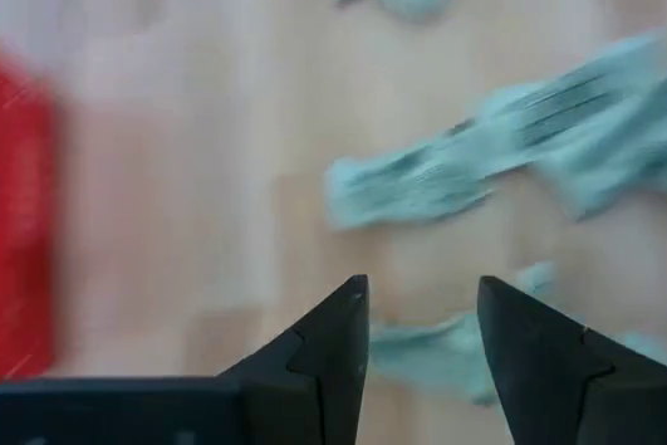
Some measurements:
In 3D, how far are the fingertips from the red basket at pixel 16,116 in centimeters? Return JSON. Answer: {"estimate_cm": 18.1}
